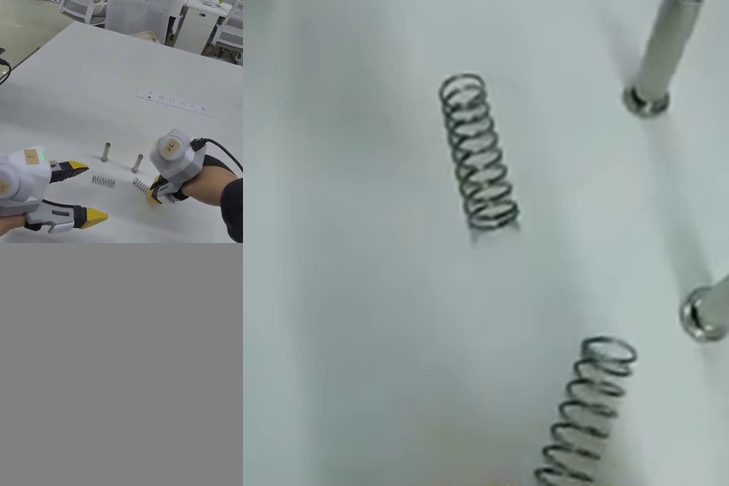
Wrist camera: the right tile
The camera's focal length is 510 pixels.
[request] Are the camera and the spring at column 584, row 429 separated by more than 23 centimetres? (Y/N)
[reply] N
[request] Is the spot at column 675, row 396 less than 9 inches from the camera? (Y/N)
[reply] Y
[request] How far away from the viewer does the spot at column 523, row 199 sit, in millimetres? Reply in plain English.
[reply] Seen from the camera, the spot at column 523, row 199 lies at a depth of 158 millimetres.
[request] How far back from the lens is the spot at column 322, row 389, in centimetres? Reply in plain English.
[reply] The estimated depth of the spot at column 322, row 389 from the camera is 13.9 centimetres.
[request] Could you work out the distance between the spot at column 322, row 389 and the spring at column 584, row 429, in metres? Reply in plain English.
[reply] The distance separating the spot at column 322, row 389 and the spring at column 584, row 429 is roughly 0.077 metres.
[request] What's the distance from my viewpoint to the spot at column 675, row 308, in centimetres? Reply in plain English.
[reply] The distance from the camera to the spot at column 675, row 308 is 14.2 centimetres.
